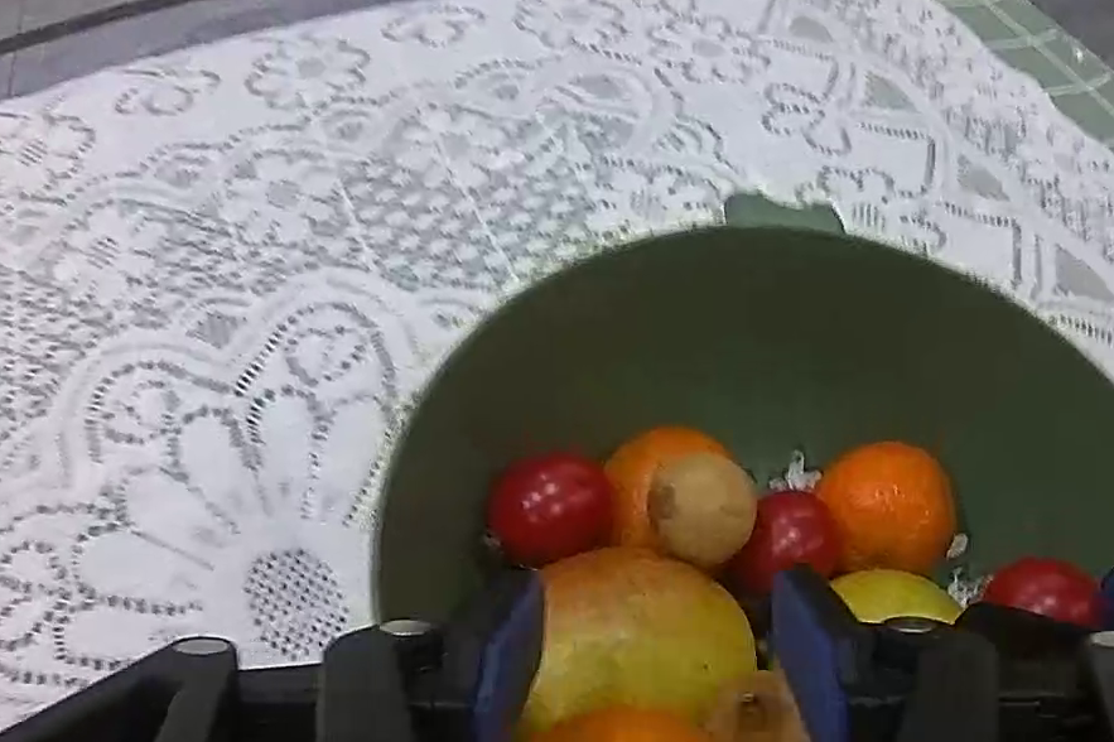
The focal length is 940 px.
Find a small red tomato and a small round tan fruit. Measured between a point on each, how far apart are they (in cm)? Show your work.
Small red tomato: at (550, 502), depth ~ 23.0 cm
Small round tan fruit: at (704, 502), depth ~ 22.3 cm
Gap across the image ~ 3.8 cm
Depth gap = 23.0 - 22.3 = 0.7 cm
Distance = sqrt(gap across the image**2 + depth gap**2) = sqrt(3.8**2 + 0.7**2) = 3.9 cm
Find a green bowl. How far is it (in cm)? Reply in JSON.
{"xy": [775, 332], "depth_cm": 27.1}
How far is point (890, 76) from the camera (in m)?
0.479
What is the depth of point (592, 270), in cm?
23.7
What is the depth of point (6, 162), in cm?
35.6
